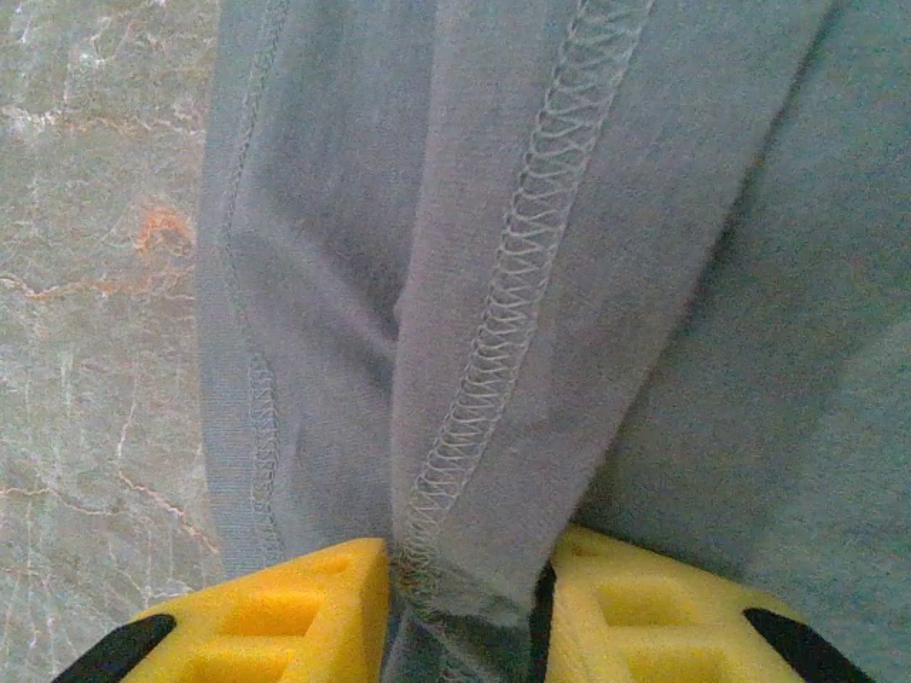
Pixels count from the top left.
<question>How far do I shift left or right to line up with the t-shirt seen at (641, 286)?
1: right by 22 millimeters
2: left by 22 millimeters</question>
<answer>1</answer>
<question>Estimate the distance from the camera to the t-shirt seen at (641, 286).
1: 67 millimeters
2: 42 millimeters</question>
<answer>1</answer>
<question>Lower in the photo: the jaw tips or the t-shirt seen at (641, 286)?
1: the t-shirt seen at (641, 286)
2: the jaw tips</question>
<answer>2</answer>
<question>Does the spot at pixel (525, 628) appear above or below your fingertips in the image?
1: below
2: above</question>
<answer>1</answer>
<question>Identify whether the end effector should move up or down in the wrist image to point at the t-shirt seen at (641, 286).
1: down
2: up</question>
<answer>2</answer>
